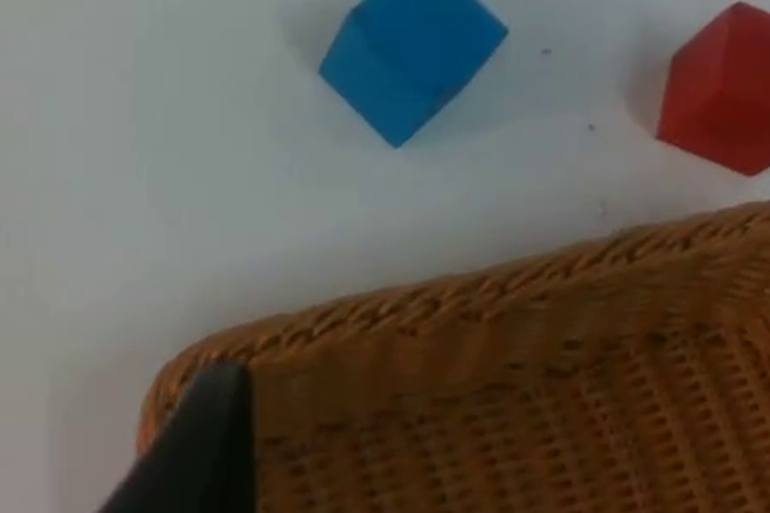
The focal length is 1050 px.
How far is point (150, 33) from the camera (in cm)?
45.1
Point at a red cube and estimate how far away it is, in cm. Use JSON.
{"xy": [745, 105], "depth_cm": 43.8}
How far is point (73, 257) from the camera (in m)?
0.401
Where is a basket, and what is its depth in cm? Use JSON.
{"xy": [626, 383], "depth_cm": 41.2}
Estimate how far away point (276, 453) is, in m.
0.375
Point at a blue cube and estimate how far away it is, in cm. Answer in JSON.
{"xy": [410, 45], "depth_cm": 41.6}
